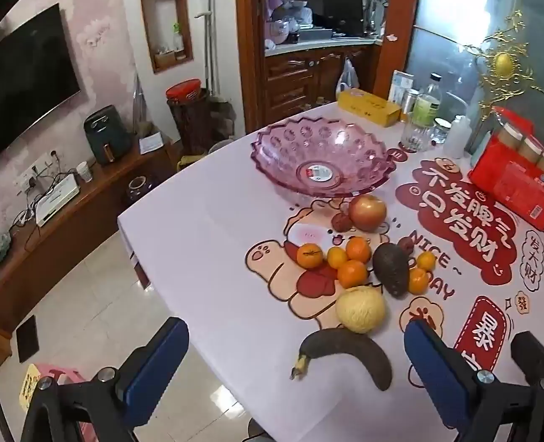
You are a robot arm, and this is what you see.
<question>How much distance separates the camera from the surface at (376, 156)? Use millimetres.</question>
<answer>around 494 mm</answer>
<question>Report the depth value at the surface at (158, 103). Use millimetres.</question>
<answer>around 1431 mm</answer>
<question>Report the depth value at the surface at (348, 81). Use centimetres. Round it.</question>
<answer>around 178 cm</answer>
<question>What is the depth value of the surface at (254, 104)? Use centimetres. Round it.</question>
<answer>around 138 cm</answer>
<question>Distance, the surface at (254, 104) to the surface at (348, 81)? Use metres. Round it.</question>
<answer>around 0.92 m</answer>
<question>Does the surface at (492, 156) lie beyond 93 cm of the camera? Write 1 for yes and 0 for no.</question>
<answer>0</answer>
